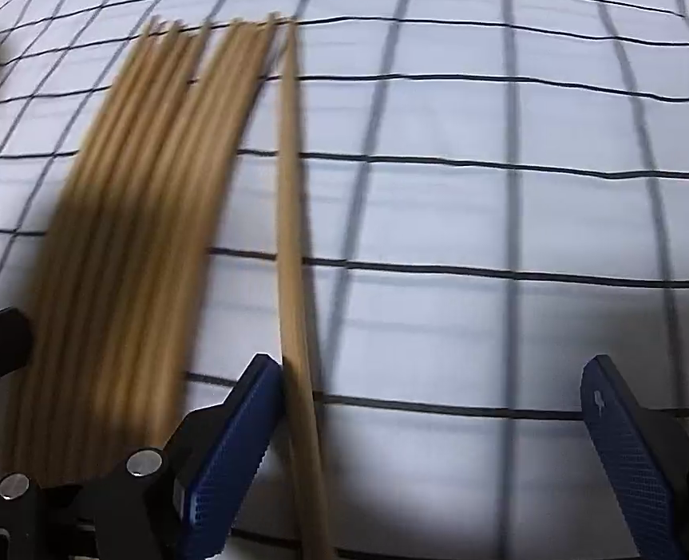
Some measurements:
Out of the point at (448,535) and the point at (184,328), the one further from the camera is the point at (184,328).
The point at (167,370) lies at roughly 12.8 cm from the camera.
distance from the point at (238,184) to the point at (448,535) is roughly 12.1 cm
The point at (429,3) has a depth from the camera of 19.1 cm.
The z-distance from the camera to the point at (357,235) is 14.3 cm.
Seen from the camera, the point at (157,140) lies at a depth of 17.1 cm.
